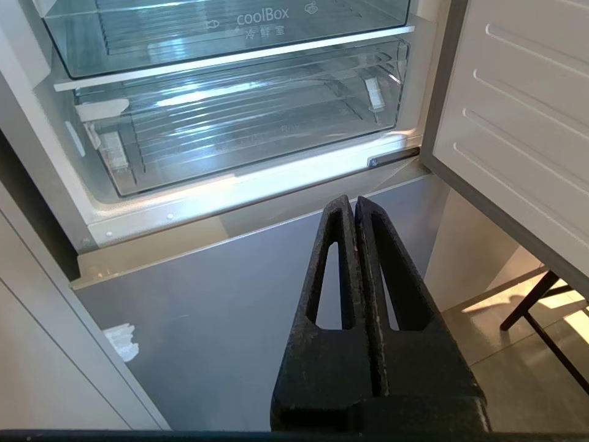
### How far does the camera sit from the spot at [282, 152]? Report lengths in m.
0.595 meters

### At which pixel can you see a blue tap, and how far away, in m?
not in the image

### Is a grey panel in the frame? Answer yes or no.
yes

